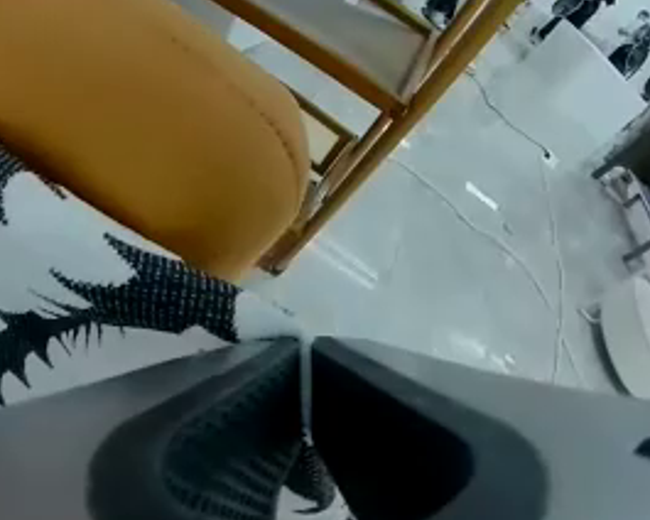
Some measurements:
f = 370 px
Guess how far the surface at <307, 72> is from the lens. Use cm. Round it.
105 centimeters
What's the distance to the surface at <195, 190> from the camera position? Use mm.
101 millimeters
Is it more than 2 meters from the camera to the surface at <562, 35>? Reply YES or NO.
YES
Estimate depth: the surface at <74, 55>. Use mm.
87 millimeters
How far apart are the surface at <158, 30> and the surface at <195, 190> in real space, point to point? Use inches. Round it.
2 inches
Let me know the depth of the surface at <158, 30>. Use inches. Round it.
4 inches
